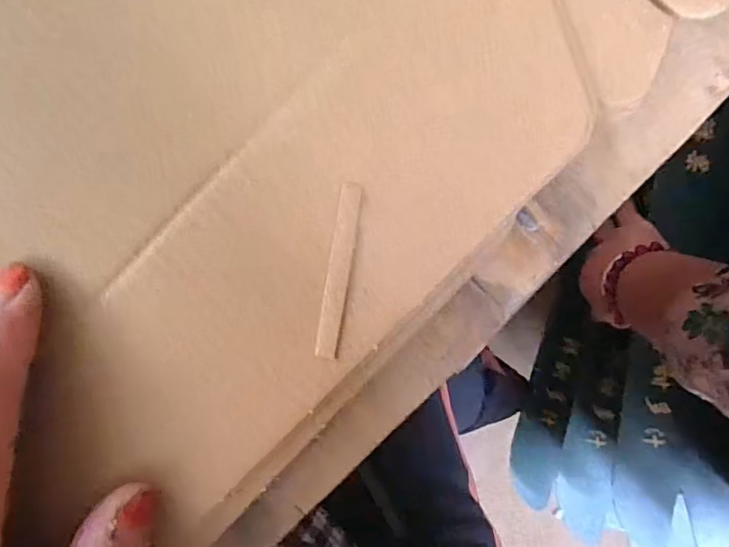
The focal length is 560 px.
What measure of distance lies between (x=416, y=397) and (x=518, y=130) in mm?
80

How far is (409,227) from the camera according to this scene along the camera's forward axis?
0.150 m

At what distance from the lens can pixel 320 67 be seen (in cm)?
14.4

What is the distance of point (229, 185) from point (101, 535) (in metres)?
0.095

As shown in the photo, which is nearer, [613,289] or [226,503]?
[226,503]

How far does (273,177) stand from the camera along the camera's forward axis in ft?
0.482

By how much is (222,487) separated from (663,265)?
413 millimetres

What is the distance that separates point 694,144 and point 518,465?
392 millimetres

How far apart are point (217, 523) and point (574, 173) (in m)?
0.143

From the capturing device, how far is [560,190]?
16.0 cm

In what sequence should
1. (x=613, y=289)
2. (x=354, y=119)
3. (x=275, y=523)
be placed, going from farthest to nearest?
(x=613, y=289)
(x=275, y=523)
(x=354, y=119)

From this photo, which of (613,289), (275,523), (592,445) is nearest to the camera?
(275,523)

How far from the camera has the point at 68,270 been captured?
14.7cm

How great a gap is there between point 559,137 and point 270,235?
0.081 metres

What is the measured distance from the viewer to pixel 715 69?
0.160 metres

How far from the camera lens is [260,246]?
0.149 meters

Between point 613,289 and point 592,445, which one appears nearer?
point 613,289

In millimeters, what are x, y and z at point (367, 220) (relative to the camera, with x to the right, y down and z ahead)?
(1, -14, 149)

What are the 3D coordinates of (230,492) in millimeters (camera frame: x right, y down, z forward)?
(-38, 62, 156)

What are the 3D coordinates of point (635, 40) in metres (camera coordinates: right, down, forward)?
(0.072, -0.062, 0.152)

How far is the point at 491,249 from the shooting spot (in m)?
0.156

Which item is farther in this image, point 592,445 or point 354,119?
point 592,445

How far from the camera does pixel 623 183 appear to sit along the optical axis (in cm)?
16.2
